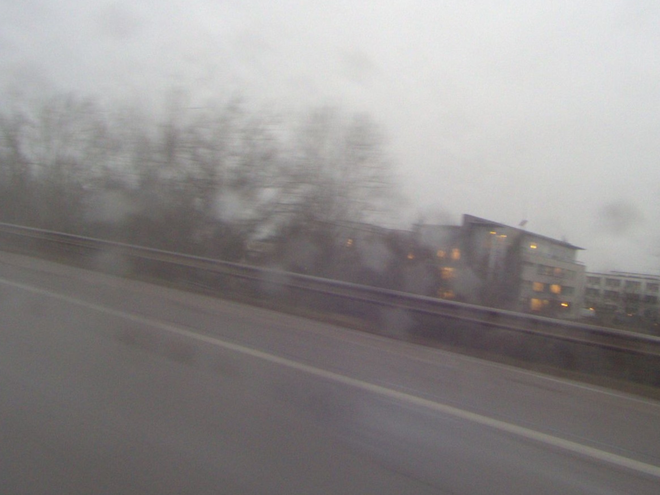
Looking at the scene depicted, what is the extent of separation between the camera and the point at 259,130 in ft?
94.1

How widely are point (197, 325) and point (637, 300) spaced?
9.41 m

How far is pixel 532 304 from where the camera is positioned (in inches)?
526

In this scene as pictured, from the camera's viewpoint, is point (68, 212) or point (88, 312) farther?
point (68, 212)

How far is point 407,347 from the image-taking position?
29.7 ft

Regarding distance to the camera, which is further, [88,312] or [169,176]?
[169,176]

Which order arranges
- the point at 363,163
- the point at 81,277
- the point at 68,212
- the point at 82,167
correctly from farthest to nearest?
the point at 68,212
the point at 82,167
the point at 363,163
the point at 81,277

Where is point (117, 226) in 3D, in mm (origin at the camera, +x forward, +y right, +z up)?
(22507, -8100, 786)

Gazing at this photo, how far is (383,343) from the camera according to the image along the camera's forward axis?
8881mm

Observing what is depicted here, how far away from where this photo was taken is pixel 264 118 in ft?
92.2

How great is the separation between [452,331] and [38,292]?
9.65 m

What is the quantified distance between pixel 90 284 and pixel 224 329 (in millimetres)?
4700

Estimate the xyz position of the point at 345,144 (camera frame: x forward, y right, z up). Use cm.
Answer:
(2160, 63, 382)

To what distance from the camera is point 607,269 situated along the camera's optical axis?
3033 cm

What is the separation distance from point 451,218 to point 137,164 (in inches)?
805

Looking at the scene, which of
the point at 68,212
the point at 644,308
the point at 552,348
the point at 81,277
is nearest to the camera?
the point at 644,308

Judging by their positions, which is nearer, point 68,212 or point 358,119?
point 358,119

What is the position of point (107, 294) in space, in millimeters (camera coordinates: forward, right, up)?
(10843, -4071, -843)

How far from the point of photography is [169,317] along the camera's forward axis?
916 cm

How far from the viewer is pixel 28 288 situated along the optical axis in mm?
10666

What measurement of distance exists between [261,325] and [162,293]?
3.72m

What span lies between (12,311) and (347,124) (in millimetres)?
14392

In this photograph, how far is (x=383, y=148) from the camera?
21304 millimetres
